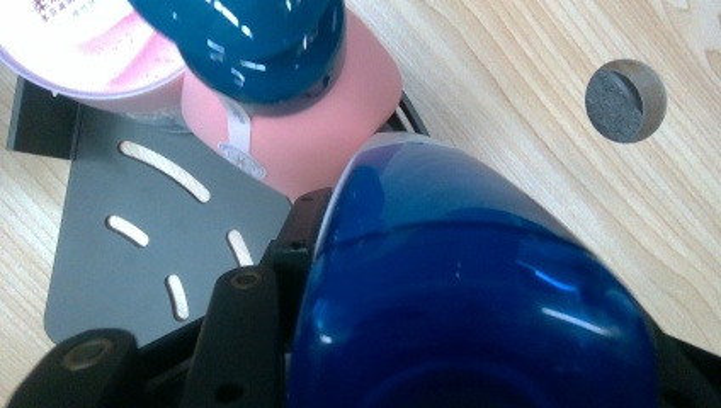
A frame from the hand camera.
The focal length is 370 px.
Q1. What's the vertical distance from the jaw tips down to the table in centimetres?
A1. 9.5 centimetres.

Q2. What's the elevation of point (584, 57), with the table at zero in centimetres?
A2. 0.0 centimetres.

